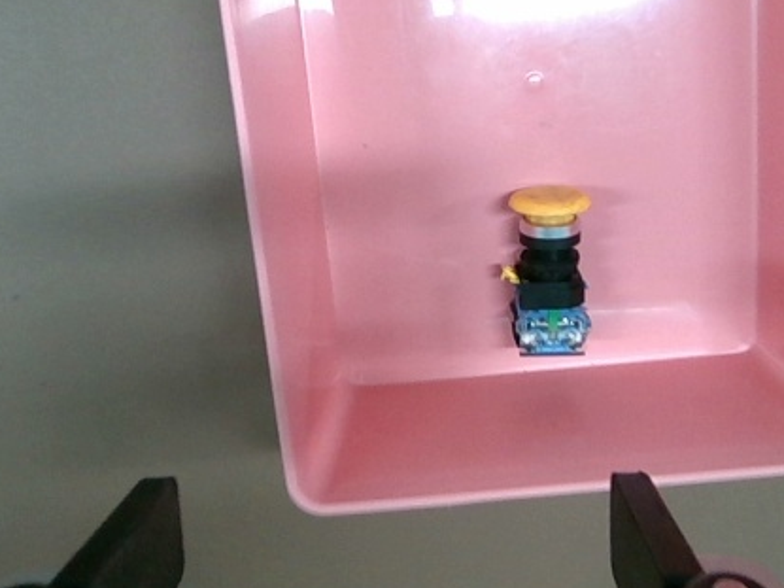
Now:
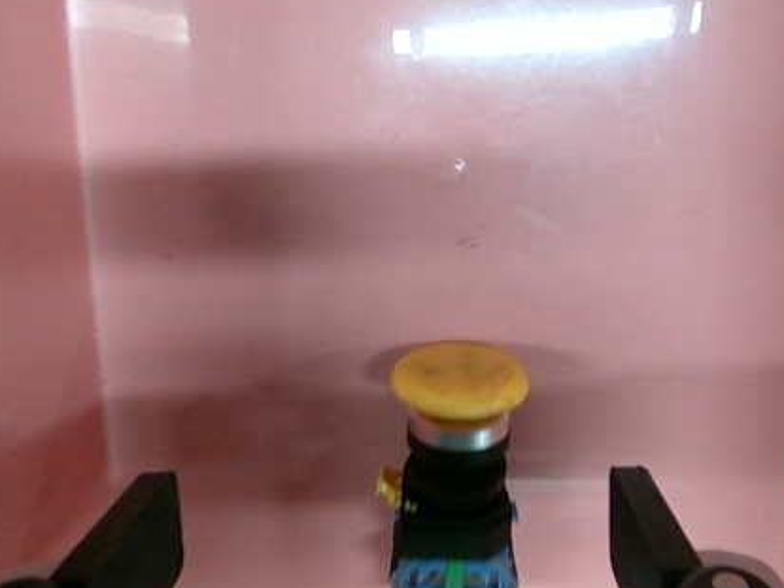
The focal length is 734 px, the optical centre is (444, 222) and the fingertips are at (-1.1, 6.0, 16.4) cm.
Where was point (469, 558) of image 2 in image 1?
[561, 307]
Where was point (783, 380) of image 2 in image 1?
[745, 199]
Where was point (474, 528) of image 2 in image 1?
[563, 287]
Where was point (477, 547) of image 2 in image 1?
[565, 300]
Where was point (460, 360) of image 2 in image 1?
[549, 190]
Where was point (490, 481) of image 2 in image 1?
[572, 259]
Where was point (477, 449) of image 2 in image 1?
[564, 237]
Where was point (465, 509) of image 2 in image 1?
[558, 276]
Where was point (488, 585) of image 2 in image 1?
[573, 324]
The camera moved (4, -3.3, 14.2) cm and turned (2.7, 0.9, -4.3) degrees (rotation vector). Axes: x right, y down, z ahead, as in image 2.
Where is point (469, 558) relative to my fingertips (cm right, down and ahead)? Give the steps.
Same point in image 1: (561, 307)
Lens distortion: small
With the camera's turn undone = (561, 307) rotated by (-2.7, -0.9, 4.3) degrees = (542, 350)
Shift in y = 350 − 558 = -208 px
Pixels from centre = 350 − 222 = 128 px
Depth = (focal length × move down − pixels from centre × move ahead) ÷ shift = (734 × (-3.3) − 128 × 14.2) ÷ (-208) = (-2422.2 − 1817.6) ÷ (-208) = -4239.8 ÷ (-208) = 20.4 cm
Right of the camera = (x − centre x) × depth ÷ focal length = (469 − 444) × 20.4 ÷ 734 = 0.7 cm
Down from the camera = (y − centre y) × depth ÷ focal length = (558 − 222) × 20.4 ÷ 734 = 9.3 cm
From the fingertips = (right, down, depth) − fingertips = (0.7, 9.3, 20.4) − (-1.1, 6.0, 16.4) = (1.8, 3.3, 4.0) cm
Would closing now pinch that exact spot? no
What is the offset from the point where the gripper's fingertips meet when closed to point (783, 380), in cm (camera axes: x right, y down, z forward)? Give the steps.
Same point in image 1: (745, 199)
Lens distortion: small
With the camera's turn undone = (745, 199) rotated by (-2.7, -0.9, 4.3) degrees = (731, 256)
Shift in y = 256 − 380 = -124 px
Pixels from centre = 256 − 222 = 34 px
Depth = (focal length × move down − pixels from centre × move ahead) ÷ shift = (734 × (-3.3) − 34 × 14.2) ÷ (-124) = (-2422.2 − 482.8) ÷ (-124) = -2905 ÷ (-124) = 23.4 cm
Right of the camera = (x − centre x) × depth ÷ focal length = (783 − 444) × 23.4 ÷ 734 = 10.8 cm
Down from the camera = (y − centre y) × depth ÷ focal length = (380 − 222) × 23.4 ÷ 734 = 5.0 cm
From the fingertips = (right, down, depth) − fingertips = (10.8, 5.0, 23.4) − (-1.1, 6.0, 16.4) = (11.9, -1.0, 7.0) cm
Would closing now pinch that exact spot? no
